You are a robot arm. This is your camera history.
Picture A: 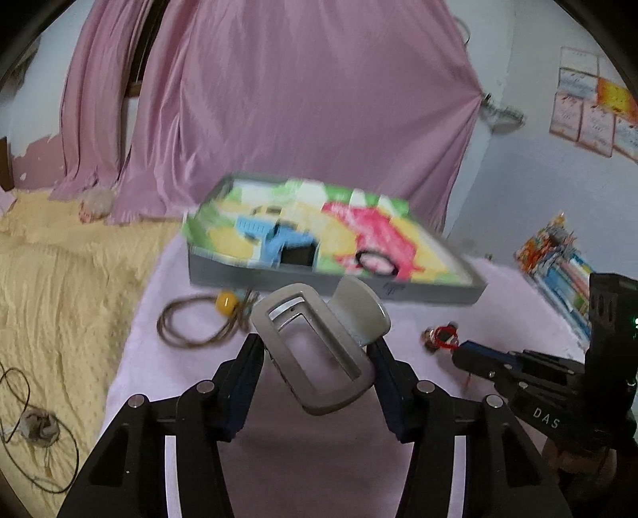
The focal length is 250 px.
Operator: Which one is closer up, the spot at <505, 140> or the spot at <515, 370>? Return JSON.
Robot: {"answer": "spot at <515, 370>"}
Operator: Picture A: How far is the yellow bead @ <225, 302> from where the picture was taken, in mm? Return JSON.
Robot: {"answer_mm": 162}
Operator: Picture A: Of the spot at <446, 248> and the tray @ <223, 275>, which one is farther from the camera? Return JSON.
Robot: {"answer": "spot at <446, 248>"}
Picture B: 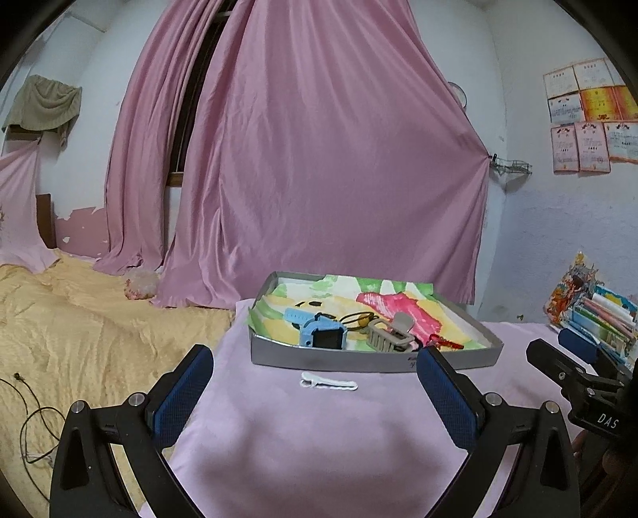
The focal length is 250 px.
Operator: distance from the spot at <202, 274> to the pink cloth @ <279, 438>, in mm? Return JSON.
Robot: {"answer_mm": 817}
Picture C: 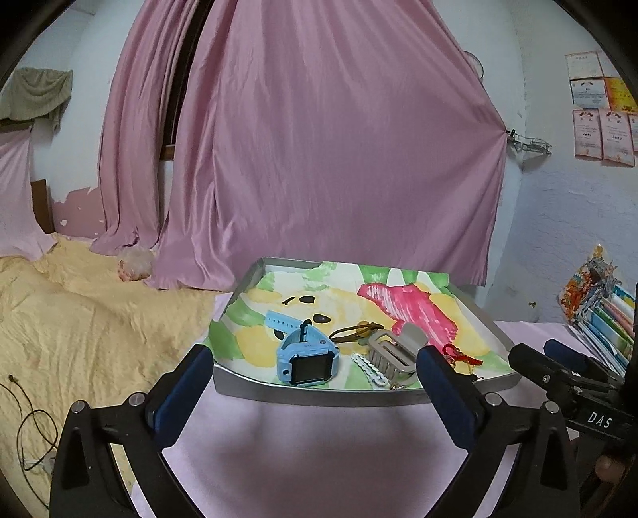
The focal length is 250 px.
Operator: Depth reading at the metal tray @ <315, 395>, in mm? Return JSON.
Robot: {"answer_mm": 173}
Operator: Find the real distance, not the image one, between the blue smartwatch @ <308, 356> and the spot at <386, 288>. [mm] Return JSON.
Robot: {"answer_mm": 232}
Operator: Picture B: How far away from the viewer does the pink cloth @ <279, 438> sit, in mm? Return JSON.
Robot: {"answer_mm": 156}
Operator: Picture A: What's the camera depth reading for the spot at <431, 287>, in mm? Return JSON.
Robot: {"answer_mm": 231}
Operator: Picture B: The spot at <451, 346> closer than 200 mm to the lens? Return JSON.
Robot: {"answer": false}
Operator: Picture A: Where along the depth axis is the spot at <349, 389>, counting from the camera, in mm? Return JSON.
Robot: {"answer_mm": 92}
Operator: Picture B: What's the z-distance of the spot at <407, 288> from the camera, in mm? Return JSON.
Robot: {"answer_mm": 484}
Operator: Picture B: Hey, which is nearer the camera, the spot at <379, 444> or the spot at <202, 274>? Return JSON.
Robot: {"answer": "spot at <379, 444>"}
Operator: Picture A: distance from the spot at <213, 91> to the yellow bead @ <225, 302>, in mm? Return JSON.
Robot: {"answer_mm": 924}
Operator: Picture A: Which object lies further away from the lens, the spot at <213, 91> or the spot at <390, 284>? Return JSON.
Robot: {"answer": "spot at <213, 91>"}
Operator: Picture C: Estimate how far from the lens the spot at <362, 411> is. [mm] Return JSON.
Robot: {"answer_mm": 186}
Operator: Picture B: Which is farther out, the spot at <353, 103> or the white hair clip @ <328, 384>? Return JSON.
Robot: {"answer": "spot at <353, 103>"}
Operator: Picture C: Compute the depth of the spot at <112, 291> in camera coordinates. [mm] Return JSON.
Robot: {"answer_mm": 738}
